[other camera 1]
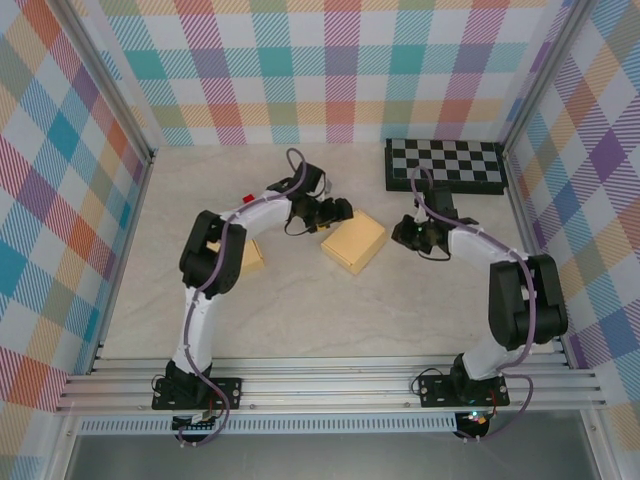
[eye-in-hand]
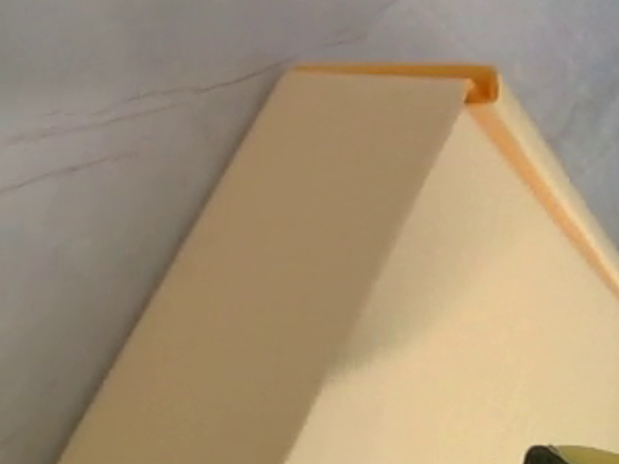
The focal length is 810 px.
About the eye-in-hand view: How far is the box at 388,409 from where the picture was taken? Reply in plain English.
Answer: The depth of the box at 388,409 is 11.4 cm.
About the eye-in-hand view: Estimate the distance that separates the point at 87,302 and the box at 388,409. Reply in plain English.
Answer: The 3D distance between the point at 87,302 and the box at 388,409 comes to 4.8 cm.
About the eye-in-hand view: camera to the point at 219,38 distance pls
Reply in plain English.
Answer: From the lens, the point at 219,38 is about 13.3 cm away.
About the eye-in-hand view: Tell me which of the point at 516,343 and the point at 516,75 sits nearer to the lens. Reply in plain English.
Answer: Between the point at 516,75 and the point at 516,343, the nearer to the camera turns out to be the point at 516,343.
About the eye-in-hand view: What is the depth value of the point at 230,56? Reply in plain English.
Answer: The point at 230,56 lies at roughly 13.5 cm from the camera.
